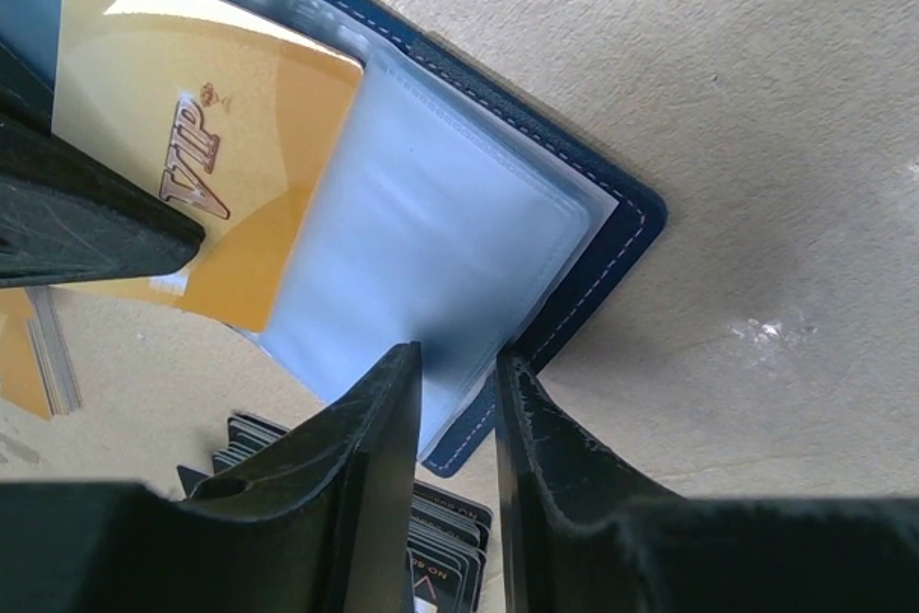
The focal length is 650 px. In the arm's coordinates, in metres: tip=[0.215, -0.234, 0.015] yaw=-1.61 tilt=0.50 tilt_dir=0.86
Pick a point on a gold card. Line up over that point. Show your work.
Gold card: at (203, 97)
Spot straight below the gripper: (458, 362)
Error right in the image ≈ -0.049 m
Error up in the image ≈ 0.057 m
Image right, in the arm's axes = (cos(yaw), sin(yaw)) = (cos(-1.61), sin(-1.61)) = (-0.039, -0.999)
Image up, in the arm's axes = (-sin(yaw), cos(yaw)) = (0.999, -0.039)
Move = error right * image right + error up * image up = -0.049 * (-0.039, -0.999) + 0.057 * (0.999, -0.039) = (0.059, 0.047) m
New position = tip + move = (0.215, -0.234) + (0.059, 0.047) = (0.274, -0.187) m
Length of the move = sqrt(0.059^2 + 0.047^2) = 0.075 m
Lined up to begin with (within 0.02 m)? 0.075 >= 0.02, so no
